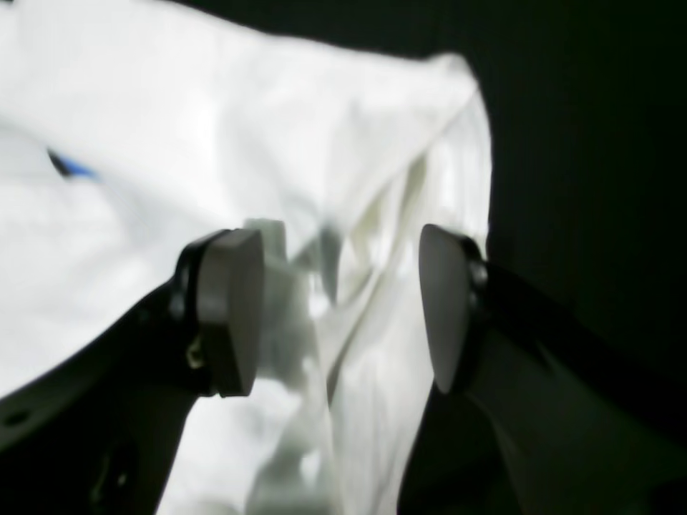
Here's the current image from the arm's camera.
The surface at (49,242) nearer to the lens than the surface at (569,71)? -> yep
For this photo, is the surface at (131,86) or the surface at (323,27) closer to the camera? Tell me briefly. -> Closer: the surface at (131,86)
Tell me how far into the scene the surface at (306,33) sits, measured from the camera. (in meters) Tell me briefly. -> I'd estimate 0.180 m.
